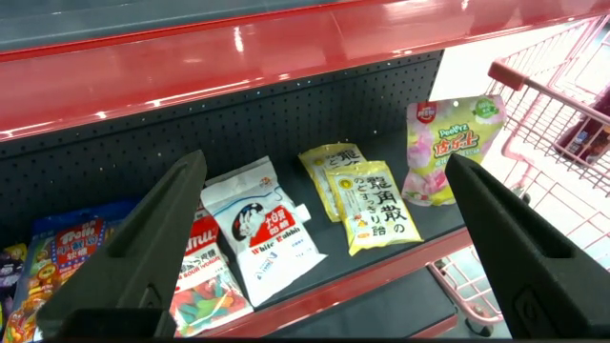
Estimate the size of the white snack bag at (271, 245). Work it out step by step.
Actual size ≈ 21.2 cm
Opposite edges: (236, 176), (290, 283)
Size in pixels = √((290 − 236)² + (283 − 176)²) = 120 px
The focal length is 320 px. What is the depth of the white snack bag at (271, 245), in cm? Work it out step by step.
Distance = focal length × actual size / size in pixels = 320 × 21.2 / 120 = 56.5 cm
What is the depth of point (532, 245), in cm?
8.4
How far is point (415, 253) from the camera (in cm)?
54.9
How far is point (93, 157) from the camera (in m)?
0.52
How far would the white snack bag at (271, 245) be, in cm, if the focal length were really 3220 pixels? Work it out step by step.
Distance = focal length × actual size / size in pixels = 3220 × 21.2 / 120 = 568.9 cm
